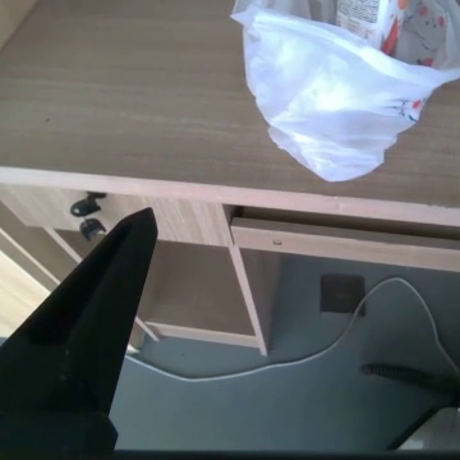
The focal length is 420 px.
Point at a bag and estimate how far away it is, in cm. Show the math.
Pixel: (343, 95)
Edges: (353, 35), (353, 178)
Size in pixels = 178 - 35 = 143 px
True size ≈ 11.7 cm
Depth = focal length * true size / size in pixels = 420 * 11.7 / 143 = 34.4 cm
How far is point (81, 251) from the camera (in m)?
0.697
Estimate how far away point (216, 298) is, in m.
1.003
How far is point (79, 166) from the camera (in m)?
0.430
